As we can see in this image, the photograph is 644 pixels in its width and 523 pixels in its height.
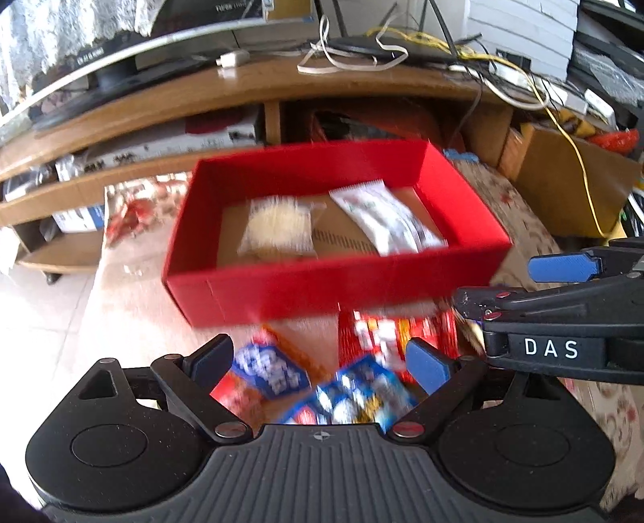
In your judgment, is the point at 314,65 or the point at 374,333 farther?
the point at 314,65

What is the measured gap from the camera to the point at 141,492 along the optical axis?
34mm

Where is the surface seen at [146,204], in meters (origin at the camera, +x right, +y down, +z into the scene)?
(-0.245, -0.081, 0.365)

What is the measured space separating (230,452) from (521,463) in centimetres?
6.0

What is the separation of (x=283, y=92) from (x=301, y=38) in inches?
17.66

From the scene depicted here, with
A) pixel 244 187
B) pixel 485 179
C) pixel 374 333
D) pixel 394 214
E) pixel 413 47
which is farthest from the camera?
pixel 413 47

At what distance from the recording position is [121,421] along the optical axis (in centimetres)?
5.3

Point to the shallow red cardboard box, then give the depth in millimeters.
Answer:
[322, 290], 222 millimeters

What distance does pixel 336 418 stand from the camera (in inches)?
6.61

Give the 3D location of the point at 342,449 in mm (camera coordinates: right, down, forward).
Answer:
(4, 39, 54)

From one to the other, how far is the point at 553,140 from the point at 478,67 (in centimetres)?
18.3

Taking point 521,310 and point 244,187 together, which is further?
point 244,187

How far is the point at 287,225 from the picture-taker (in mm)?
266

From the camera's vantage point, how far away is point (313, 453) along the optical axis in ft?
0.171

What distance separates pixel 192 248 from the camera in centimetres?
24.7

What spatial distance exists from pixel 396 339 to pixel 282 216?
0.146 metres

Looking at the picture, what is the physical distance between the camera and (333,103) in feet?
1.421

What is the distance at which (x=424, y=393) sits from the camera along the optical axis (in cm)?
19.0
